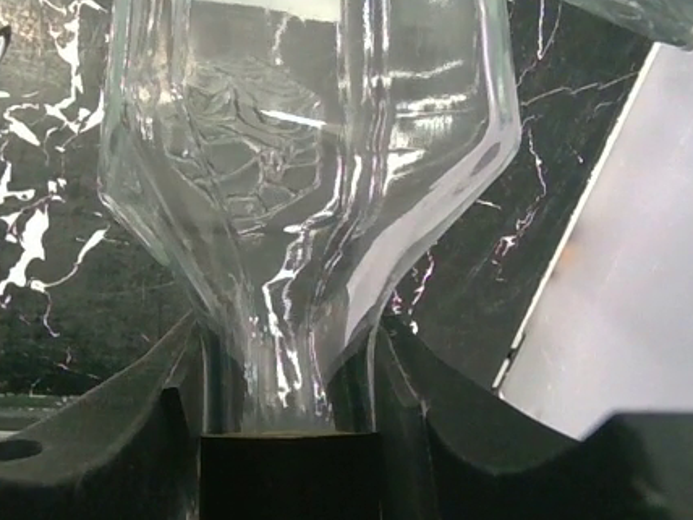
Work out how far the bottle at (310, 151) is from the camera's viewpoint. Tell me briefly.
The bottle at (310, 151) is at a depth of 4 inches.
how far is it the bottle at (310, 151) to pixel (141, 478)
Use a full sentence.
As the crow flies, the bottle at (310, 151) to pixel (141, 478) is 2 inches.
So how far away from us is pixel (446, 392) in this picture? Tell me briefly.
Pixel (446, 392) appears at a camera distance of 4 inches.
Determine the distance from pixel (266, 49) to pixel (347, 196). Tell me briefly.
The Euclidean distance from pixel (266, 49) to pixel (347, 196) measures 1 inch.
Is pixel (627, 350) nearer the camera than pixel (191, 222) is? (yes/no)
no
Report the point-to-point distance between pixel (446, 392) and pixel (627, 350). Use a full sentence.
Measured point to point, pixel (446, 392) and pixel (627, 350) are 12 inches apart.
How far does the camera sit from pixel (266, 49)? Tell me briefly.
The z-distance from the camera to pixel (266, 49) is 4 inches.
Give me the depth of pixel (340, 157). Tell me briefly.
The camera's distance to pixel (340, 157) comes out to 4 inches.
